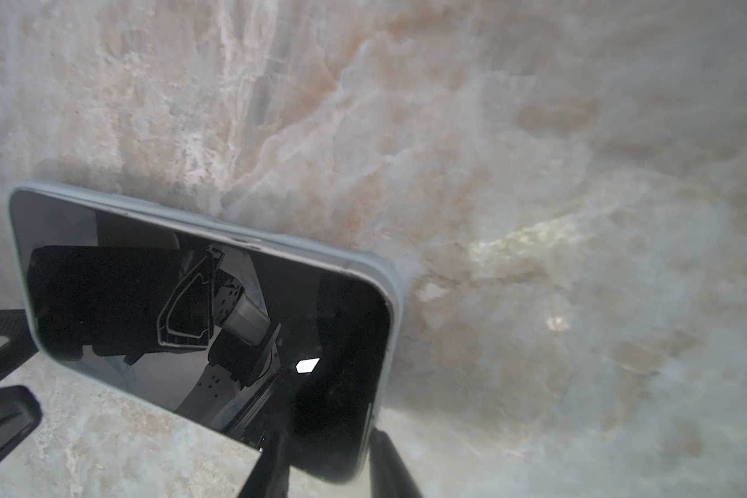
- Estimate the gripper-frame move that brings the fingertips to the phone. Use inches.
- Left: 1.1 in, up: 1.2 in, forward: 0.7 in
